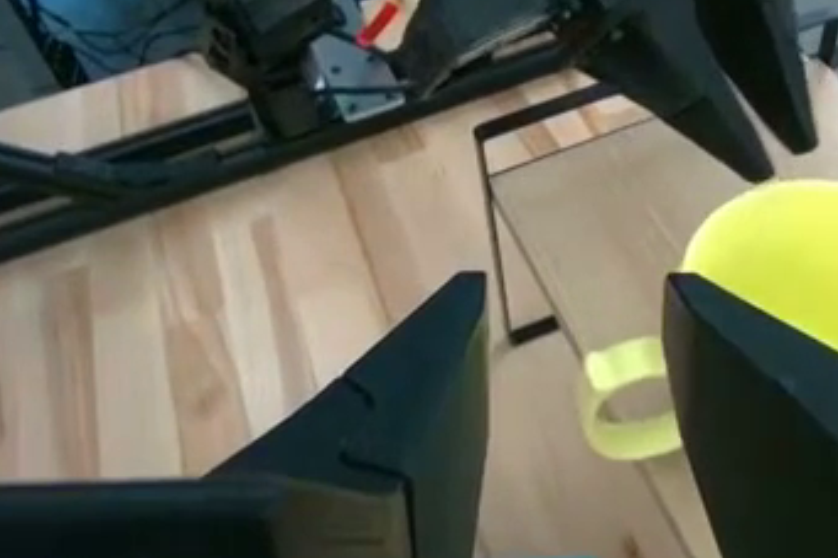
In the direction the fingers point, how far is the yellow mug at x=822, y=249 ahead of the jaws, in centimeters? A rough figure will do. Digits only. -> 14
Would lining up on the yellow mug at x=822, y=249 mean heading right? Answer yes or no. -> yes
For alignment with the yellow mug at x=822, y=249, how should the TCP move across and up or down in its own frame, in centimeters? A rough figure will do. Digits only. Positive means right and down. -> (9, 6)
